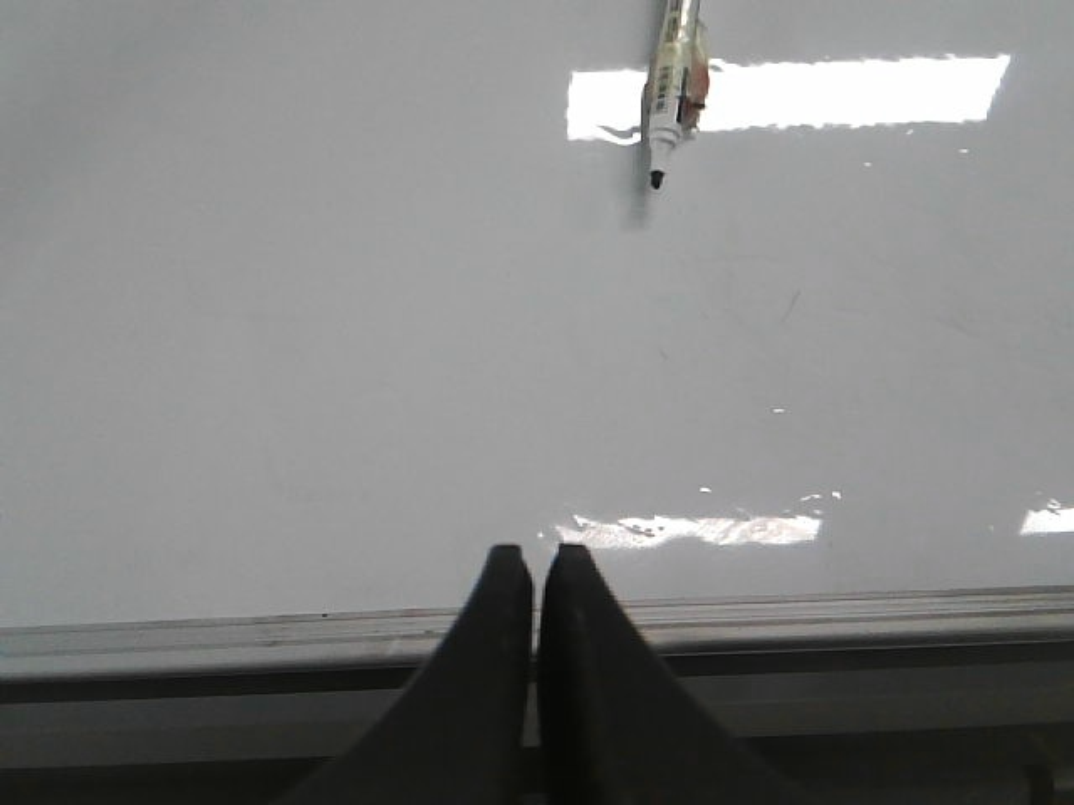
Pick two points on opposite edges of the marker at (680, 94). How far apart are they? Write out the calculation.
True span ≈ 2.9 cm
Edge pixels: (645, 94), (705, 94)
Apparent span = 705 − 645 = 60 px
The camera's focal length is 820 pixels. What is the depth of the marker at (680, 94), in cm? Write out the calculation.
Distance from the camera = focal length × true span / apparent span = 820 × 2.9 / 60 = 39.6 cm
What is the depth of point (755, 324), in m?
0.37
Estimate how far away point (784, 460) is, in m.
0.35
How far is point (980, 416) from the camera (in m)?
0.36
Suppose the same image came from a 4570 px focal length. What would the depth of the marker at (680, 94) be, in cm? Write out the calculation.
Distance from the camera = focal length × true span / apparent span = 4570 × 2.9 / 60 = 220.9 cm
